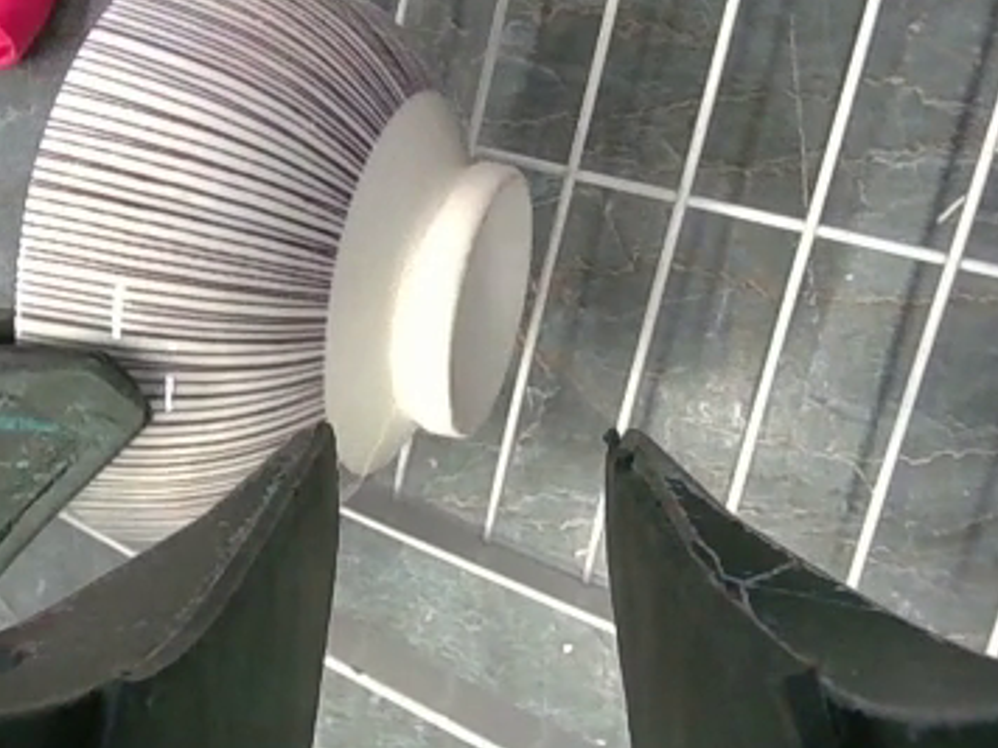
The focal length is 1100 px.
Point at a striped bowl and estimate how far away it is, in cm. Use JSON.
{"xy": [267, 225], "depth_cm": 16.0}
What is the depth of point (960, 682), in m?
0.067
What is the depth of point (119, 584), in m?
0.092
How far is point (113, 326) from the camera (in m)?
0.158
